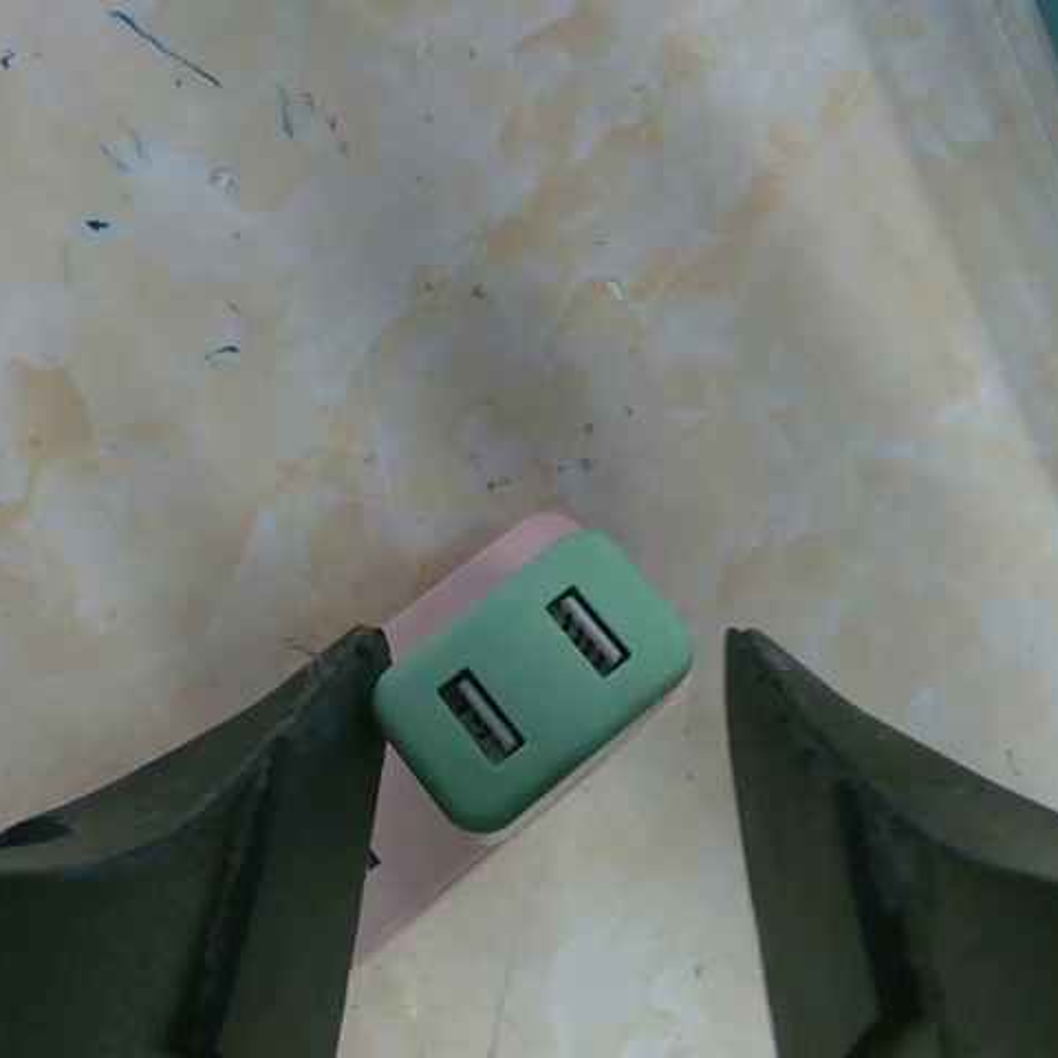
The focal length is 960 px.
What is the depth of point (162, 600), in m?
0.185
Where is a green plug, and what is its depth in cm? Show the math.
Location: (516, 693)
Endpoints: (415, 774), (651, 588)
Apparent span = sqrt((651 - 415)**2 + (774 - 588)**2) = 300 px
Physical span ~ 4.0 cm
Depth = focal length * physical span / apparent span = 960 * 4.0 / 300 = 12.8 cm
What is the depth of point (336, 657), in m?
0.128
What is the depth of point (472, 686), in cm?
12.9
